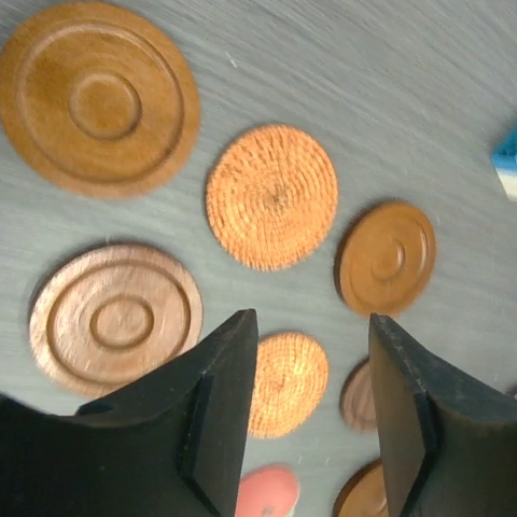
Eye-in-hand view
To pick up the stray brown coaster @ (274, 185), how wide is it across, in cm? 10.7
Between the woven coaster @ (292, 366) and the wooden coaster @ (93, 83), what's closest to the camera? wooden coaster
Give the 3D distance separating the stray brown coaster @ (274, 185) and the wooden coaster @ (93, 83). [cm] 13.4
